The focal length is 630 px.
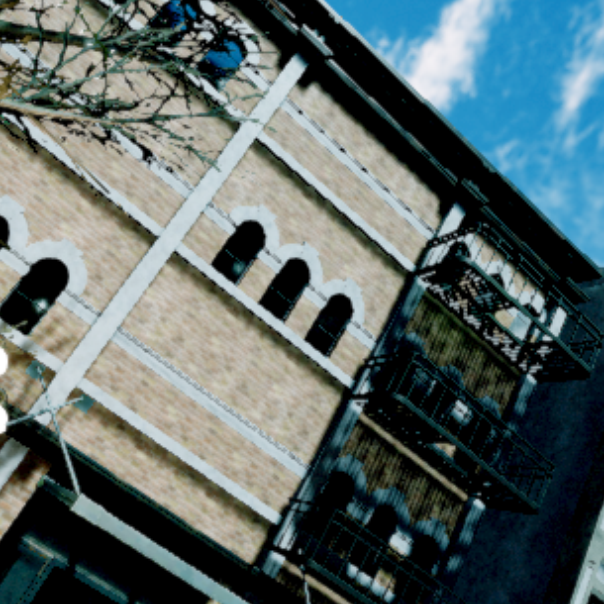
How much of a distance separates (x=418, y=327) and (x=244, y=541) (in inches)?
190

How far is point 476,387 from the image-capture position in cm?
1194

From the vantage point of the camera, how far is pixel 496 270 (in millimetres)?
12693

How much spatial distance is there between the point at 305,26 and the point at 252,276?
4488mm

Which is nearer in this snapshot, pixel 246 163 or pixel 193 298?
pixel 193 298

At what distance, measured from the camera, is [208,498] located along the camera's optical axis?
29.8 feet

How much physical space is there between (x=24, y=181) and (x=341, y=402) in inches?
234

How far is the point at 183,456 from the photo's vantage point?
8925 millimetres

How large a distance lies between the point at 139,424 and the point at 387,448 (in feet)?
14.1

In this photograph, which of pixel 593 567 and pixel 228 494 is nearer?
pixel 228 494

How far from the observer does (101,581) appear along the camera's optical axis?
8.33 metres

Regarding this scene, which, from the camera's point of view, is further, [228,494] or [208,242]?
[208,242]

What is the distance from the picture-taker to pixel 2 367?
435cm

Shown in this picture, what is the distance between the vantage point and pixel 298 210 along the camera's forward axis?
35.3ft

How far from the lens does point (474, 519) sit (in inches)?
439

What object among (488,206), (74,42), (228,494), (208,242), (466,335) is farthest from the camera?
(488,206)

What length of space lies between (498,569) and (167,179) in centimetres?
935

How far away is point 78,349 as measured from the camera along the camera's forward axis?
840 centimetres

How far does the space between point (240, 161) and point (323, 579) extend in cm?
655

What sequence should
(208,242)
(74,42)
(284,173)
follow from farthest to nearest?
(284,173) > (208,242) > (74,42)

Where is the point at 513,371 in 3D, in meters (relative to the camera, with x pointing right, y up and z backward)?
(3.94, -1.33, -12.45)

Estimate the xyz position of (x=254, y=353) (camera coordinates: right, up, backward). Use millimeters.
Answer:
(-789, -814, -9870)

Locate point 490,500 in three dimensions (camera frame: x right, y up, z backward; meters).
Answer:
(3.12, -3.37, -11.00)
